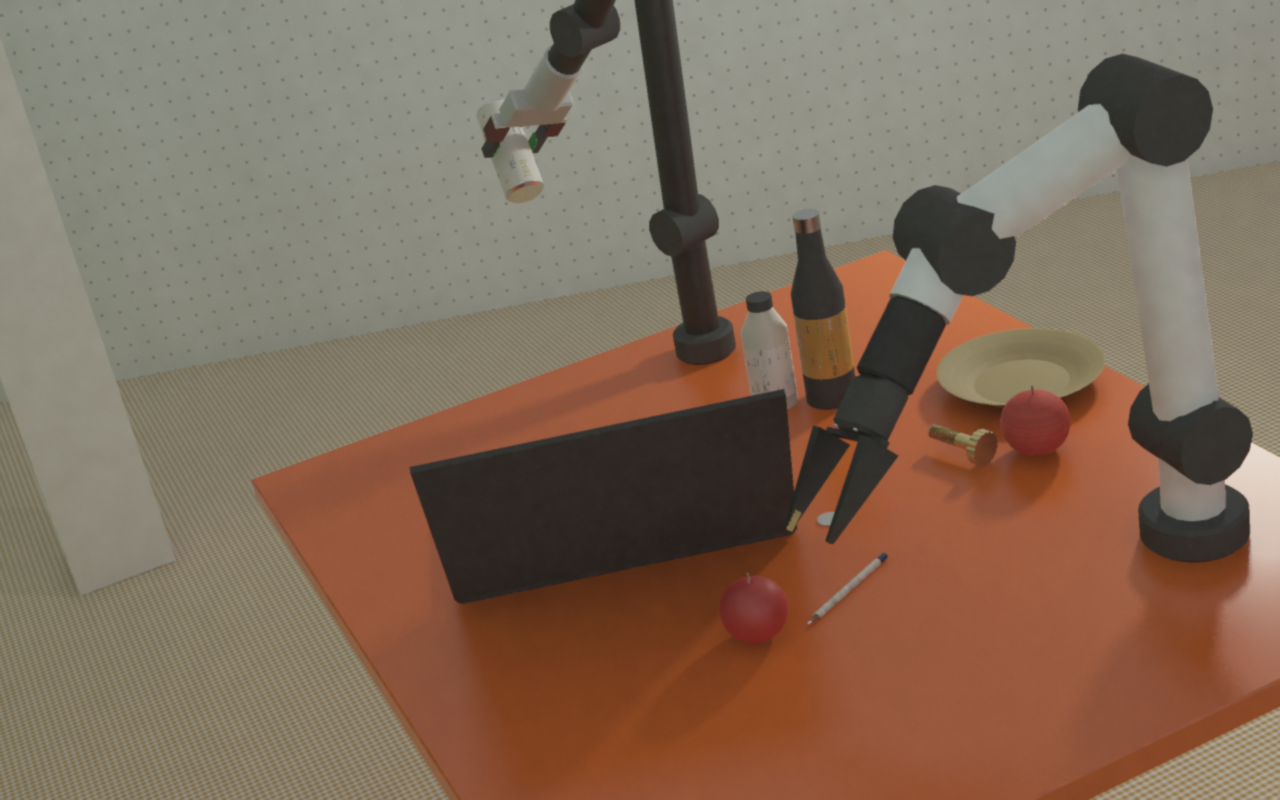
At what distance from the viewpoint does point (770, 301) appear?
2.15m

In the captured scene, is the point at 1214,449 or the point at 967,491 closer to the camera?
the point at 1214,449

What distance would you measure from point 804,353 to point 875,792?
2.292 ft

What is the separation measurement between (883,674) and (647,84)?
0.81 m

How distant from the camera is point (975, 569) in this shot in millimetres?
1831

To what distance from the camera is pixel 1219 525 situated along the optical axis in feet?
5.78

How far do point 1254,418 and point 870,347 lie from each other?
2.17m

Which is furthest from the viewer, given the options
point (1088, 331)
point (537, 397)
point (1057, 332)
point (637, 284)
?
point (637, 284)

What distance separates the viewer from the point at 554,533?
1.87m

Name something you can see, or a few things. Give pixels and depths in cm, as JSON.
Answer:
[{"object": "pen", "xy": [849, 587], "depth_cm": 183.1}, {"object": "bottle", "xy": [767, 349], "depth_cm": 215.4}]

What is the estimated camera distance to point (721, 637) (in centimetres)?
180.4

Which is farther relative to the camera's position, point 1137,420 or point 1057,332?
point 1057,332

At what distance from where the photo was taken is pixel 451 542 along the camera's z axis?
1.86 meters

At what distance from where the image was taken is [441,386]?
4.36 meters

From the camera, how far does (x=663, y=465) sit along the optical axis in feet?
5.97

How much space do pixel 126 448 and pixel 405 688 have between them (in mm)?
2056

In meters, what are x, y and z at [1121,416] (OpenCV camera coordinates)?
(0.519, 0.018, 2.043)

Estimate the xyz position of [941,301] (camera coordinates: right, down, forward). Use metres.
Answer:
(0.263, -0.086, 1.653)
